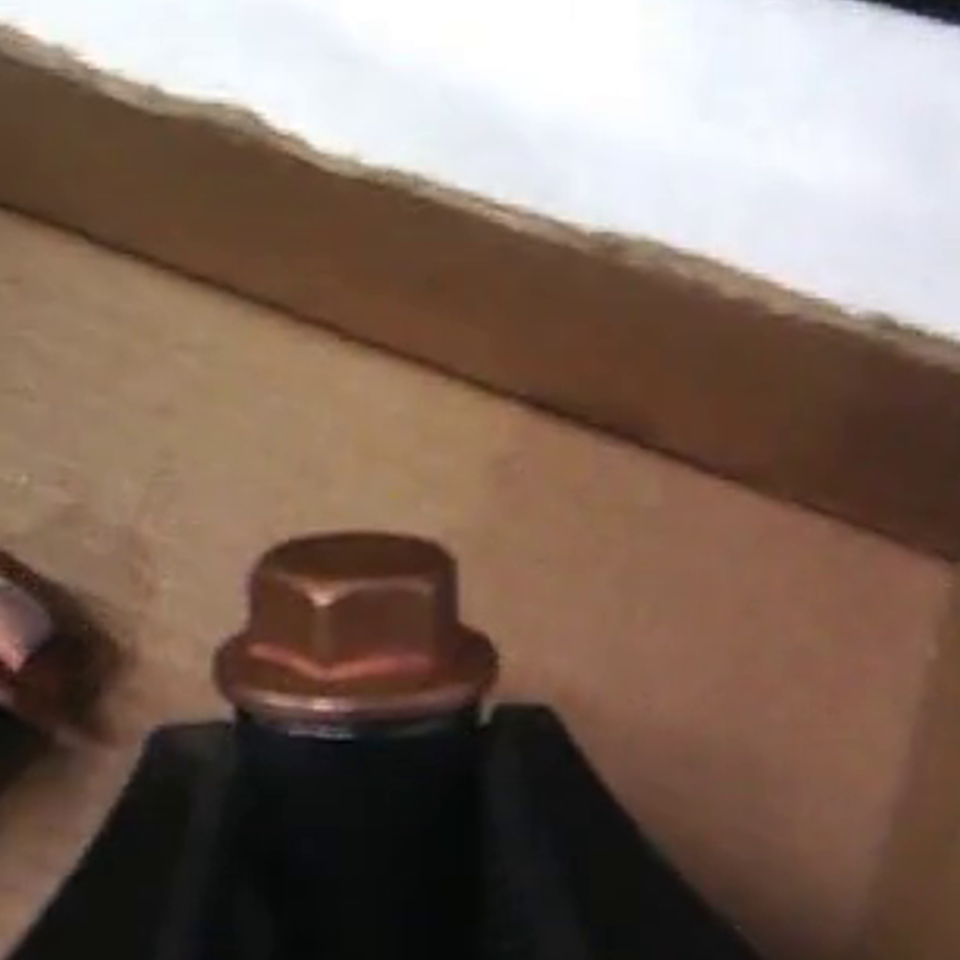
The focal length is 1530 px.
Would you mind estimating how wide the copper-coloured hex-head bolt near [356, 638] is? Roughly is fine.
Roughly 15 mm.
What's the camera's distance to the copper-coloured hex-head bolt near [356, 638]? Roughly is fine.
Estimated at 101 mm.
